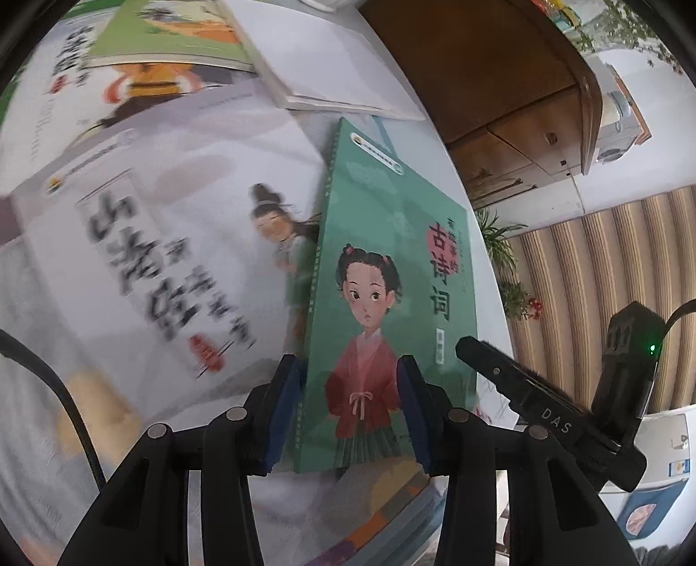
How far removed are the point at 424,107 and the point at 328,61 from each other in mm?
180

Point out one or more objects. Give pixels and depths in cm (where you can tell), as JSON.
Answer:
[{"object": "wooden cabinet", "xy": [485, 60]}, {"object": "plain white book", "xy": [325, 60], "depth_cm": 21.2}, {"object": "green book", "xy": [394, 243], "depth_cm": 19.1}]

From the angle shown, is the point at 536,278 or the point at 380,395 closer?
the point at 380,395

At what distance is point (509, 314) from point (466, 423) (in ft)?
5.699

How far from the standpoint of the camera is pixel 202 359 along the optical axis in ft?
0.351

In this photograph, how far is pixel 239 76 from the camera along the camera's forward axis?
0.141 m

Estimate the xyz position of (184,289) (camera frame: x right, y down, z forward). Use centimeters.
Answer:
(-7.2, 0.3, 10.7)

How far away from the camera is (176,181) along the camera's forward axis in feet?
0.361

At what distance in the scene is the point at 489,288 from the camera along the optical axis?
316 millimetres

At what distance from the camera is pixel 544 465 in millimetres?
49

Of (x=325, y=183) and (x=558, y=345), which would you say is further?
(x=558, y=345)

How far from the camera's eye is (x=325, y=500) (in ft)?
0.421

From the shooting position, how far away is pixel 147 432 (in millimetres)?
58

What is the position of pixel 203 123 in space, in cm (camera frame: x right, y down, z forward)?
(-8.1, -9.0, 12.2)

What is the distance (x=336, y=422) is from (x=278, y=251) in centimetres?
9.4

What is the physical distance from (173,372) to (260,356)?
0.043 meters

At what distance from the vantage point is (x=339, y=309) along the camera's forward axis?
14.8 centimetres

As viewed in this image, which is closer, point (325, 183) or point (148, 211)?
point (148, 211)
